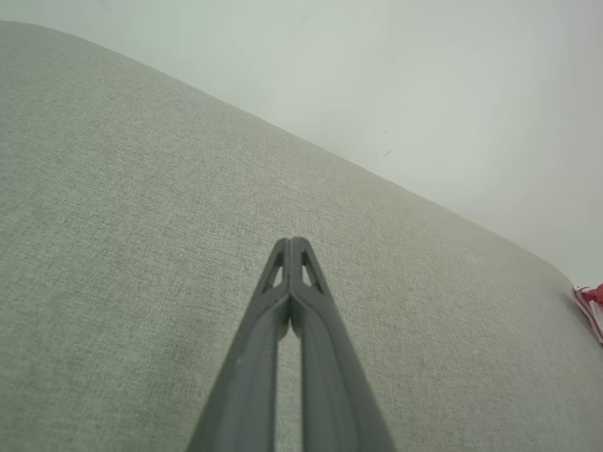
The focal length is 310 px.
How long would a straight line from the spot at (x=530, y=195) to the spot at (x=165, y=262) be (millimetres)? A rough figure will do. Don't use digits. Seven hundred eighty-one millimetres
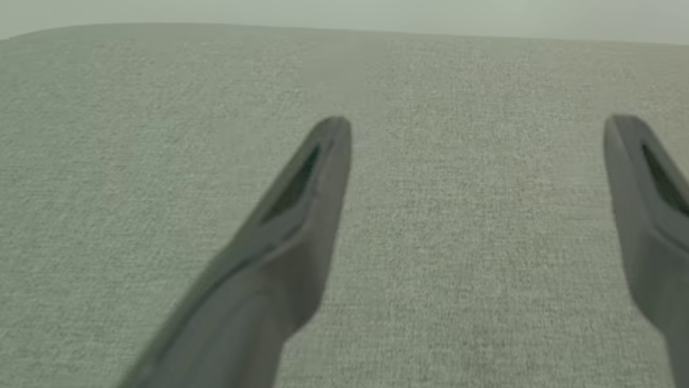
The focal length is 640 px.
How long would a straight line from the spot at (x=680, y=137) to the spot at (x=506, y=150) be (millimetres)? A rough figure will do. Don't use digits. Eighty-seven millimetres
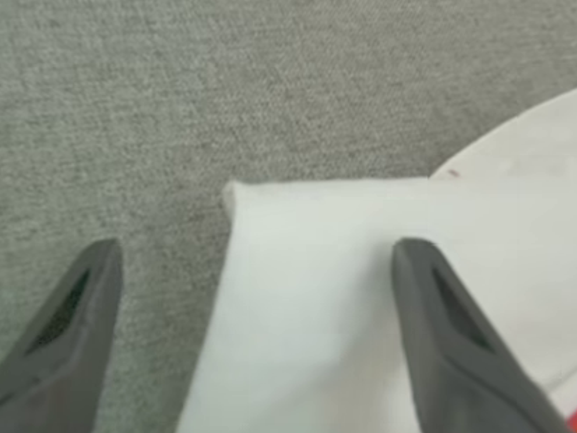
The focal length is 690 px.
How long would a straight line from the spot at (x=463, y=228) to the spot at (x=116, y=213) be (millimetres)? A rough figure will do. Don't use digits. Fifty-seven millimetres
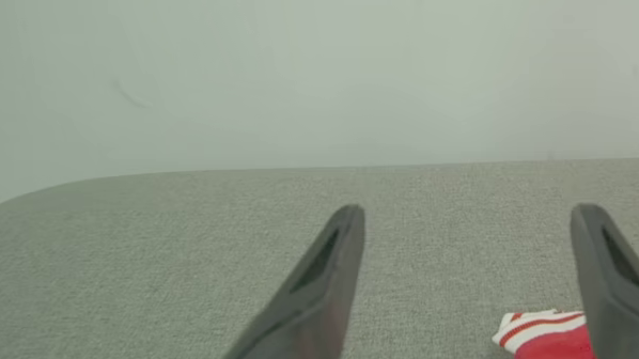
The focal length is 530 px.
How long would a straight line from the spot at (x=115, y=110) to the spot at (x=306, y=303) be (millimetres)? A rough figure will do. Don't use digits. Five hundred fifty-nine millimetres
